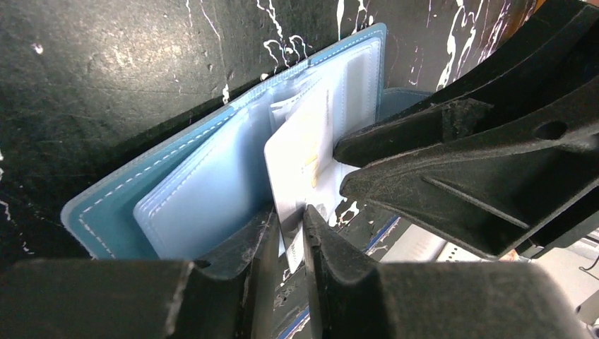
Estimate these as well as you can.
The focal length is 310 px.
Operator: From where this photo was taken, how far away is pixel (477,119)?
Robot: approximately 5.9 inches
Operator: Q: distance between pixel (327,20) and pixel (458,90)?
Robot: approximately 2.8 inches
Operator: How far from the camera would you say pixel (458,90) is?
Robot: approximately 5.8 inches
Operator: Find the depth of pixel (70,17).
Robot: approximately 2.7 inches
